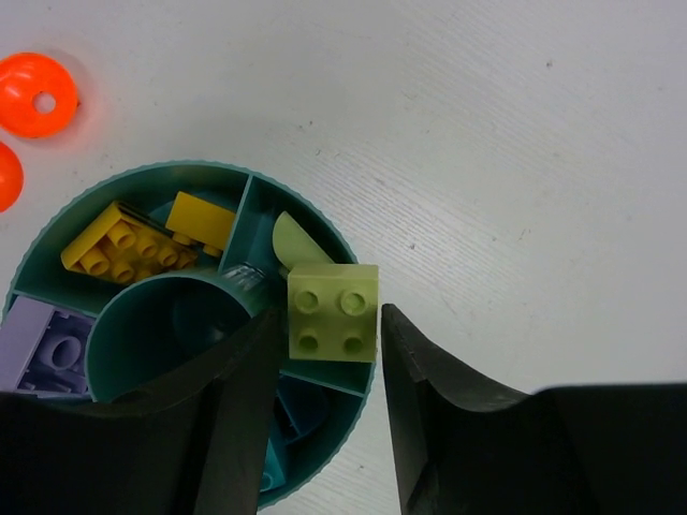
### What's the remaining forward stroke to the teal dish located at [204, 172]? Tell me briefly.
Still 0.061 metres.

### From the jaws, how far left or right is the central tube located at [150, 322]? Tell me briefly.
Something like 0.079 metres to the left.

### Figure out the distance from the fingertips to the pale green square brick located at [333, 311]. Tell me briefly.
0.007 metres, roughly.

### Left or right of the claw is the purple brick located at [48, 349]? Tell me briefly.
Left.

